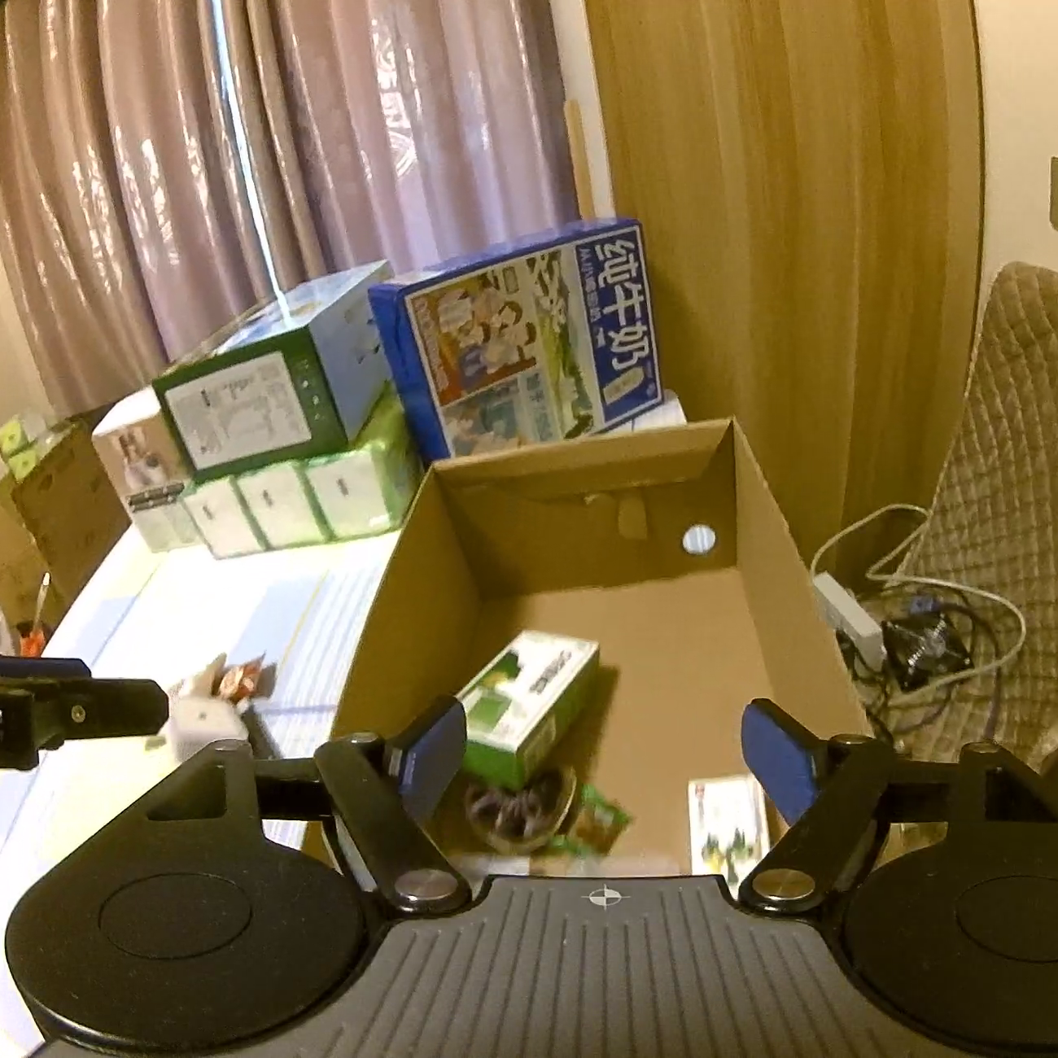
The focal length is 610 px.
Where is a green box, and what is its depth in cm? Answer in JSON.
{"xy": [531, 692], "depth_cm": 34.3}
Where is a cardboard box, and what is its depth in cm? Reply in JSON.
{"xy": [531, 339], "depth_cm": 56.0}
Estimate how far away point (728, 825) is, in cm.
28.2
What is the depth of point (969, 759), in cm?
7.8
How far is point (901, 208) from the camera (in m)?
0.610
